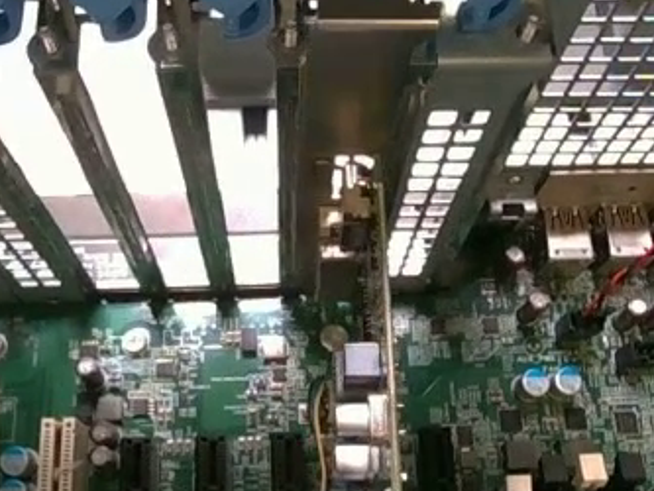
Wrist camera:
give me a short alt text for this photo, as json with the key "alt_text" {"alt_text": "inside of a computer case with a circuit board, expansion slots and a card standing upright"}
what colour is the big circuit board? green
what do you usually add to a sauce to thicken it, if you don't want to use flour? cornstarch mixed with cold water
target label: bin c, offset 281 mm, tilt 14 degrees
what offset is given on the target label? the offset on the label is 281 mm.
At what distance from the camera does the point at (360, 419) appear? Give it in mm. 153
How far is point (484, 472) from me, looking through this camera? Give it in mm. 212
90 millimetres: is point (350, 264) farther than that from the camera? yes
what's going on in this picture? it's a view inside a computer case, showing a circuit board with an upright card plugged in and metal slots along the back.
